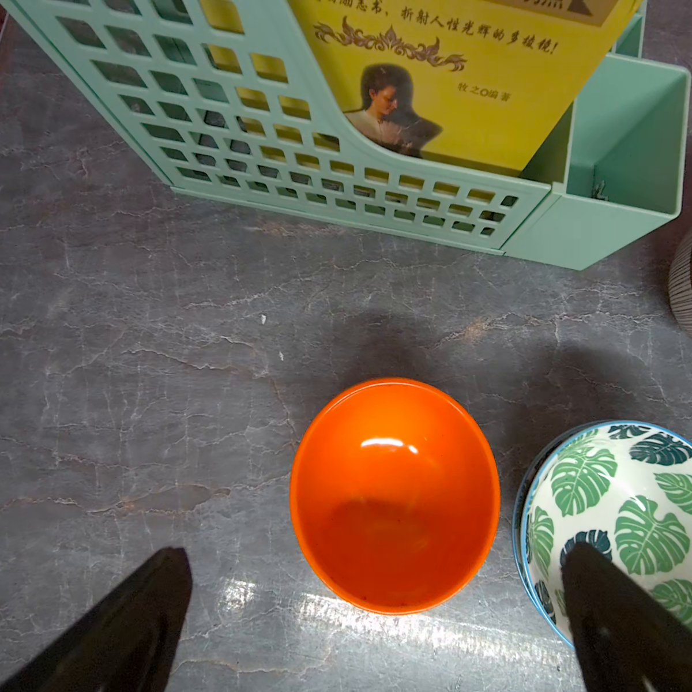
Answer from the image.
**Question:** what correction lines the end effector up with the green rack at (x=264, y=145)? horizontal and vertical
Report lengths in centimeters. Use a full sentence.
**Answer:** To face the green rack at (x=264, y=145) head-on, the hand should translate 6.3 cm to the left and 8.2 cm up.

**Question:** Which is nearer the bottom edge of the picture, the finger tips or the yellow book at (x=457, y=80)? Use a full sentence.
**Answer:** The finger tips are closer to the bottom edge than the yellow book at (x=457, y=80).

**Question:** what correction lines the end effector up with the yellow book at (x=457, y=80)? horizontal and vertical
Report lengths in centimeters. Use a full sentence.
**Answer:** To face the yellow book at (x=457, y=80) head-on, the hand should translate 3.7 cm to the right and 10.8 cm up.

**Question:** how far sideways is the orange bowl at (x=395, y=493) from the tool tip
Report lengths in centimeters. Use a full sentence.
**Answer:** The lateral move that lines the hand up with the orange bowl at (x=395, y=493) is 1.3 cm to the right.

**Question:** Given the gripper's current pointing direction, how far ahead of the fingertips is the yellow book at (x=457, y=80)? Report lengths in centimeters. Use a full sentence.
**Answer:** The approach depth from the fingertips to the yellow book at (x=457, y=80) is about 14.2 cm.

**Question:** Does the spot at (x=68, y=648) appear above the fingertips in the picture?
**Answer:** No.

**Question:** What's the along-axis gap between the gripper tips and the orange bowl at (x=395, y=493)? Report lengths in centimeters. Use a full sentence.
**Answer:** In the pointing direction, the distance still to close between the jaws and the orange bowl at (x=395, y=493) is 11.8 cm.

